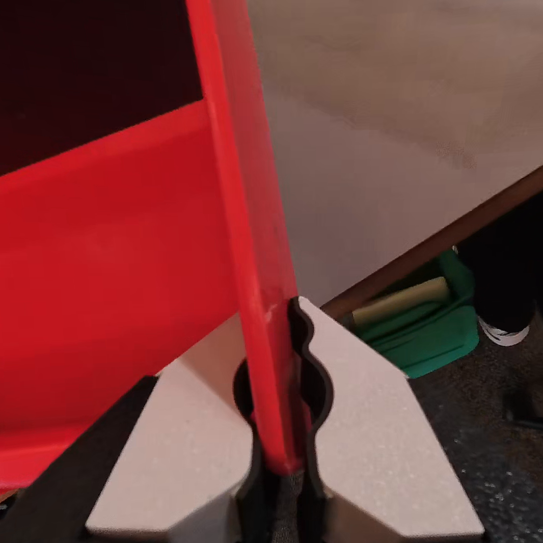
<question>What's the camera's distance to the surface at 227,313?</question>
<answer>about 0.189 metres</answer>
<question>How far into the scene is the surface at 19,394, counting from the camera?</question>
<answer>about 0.218 metres</answer>
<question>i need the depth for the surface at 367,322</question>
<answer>about 0.771 metres</answer>
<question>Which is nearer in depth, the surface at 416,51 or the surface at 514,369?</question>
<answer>the surface at 416,51</answer>
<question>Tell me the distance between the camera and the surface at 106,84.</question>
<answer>about 0.183 metres</answer>
